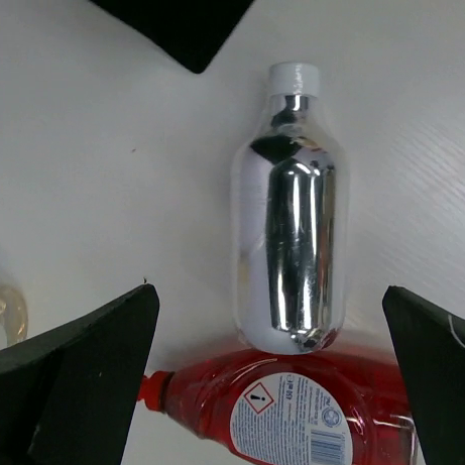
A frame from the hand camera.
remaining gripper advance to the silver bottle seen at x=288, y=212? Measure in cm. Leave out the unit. 7.4
